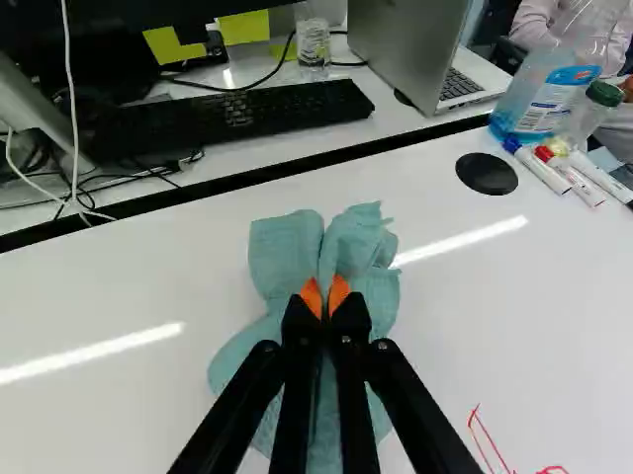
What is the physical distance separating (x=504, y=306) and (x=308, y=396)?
25.7 centimetres

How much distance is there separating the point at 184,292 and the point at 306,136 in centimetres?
29.5

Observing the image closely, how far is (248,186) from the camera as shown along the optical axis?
36.3cm

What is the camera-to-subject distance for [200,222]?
312 mm

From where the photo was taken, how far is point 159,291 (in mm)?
262

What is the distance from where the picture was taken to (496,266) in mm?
280

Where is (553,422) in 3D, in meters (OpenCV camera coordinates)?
(0.205, 0.159, 0.204)

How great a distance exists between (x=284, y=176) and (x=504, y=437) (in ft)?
1.291

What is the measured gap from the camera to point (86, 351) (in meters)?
0.229

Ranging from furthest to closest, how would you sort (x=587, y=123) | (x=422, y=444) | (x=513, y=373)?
(x=587, y=123) > (x=513, y=373) > (x=422, y=444)

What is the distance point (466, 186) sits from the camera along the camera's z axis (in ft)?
1.130

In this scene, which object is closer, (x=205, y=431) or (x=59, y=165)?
(x=205, y=431)

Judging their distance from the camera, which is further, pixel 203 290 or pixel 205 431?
pixel 203 290

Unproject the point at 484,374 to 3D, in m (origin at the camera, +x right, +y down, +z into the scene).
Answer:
(0.152, 0.124, 0.223)

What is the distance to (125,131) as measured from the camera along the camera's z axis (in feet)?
1.156

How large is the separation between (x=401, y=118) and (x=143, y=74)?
19.68 inches

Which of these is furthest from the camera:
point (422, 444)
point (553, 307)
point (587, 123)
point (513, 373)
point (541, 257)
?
point (587, 123)

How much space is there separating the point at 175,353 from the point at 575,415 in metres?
0.380

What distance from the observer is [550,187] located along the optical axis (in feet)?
1.115

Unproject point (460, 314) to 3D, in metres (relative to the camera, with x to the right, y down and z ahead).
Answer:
(0.145, 0.074, 0.252)

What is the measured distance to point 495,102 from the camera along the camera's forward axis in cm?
43.9

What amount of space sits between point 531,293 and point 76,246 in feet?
1.798

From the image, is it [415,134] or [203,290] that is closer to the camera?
[203,290]
